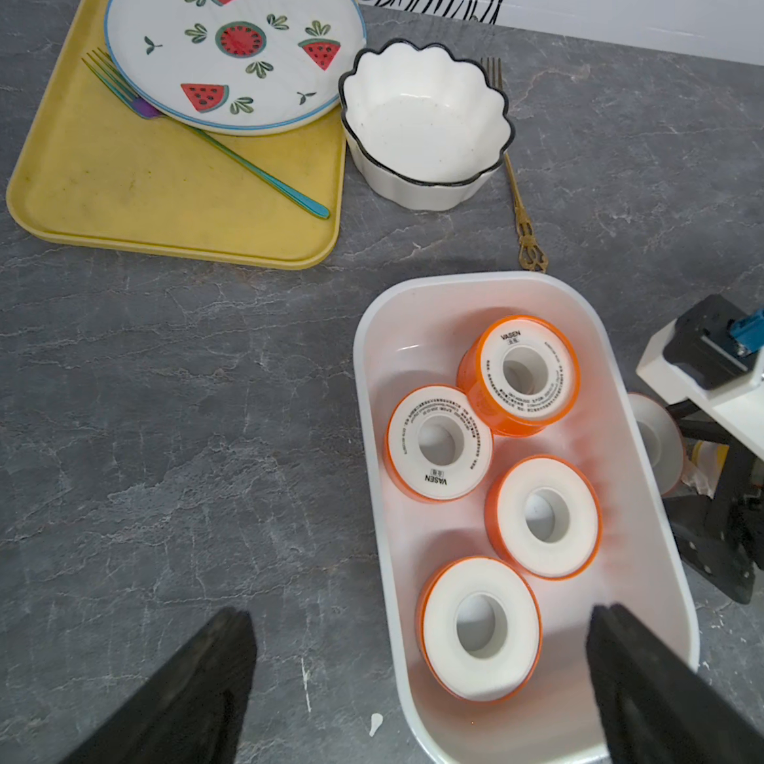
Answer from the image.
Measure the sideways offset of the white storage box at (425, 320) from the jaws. 5 mm to the right.
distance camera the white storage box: 302 mm.
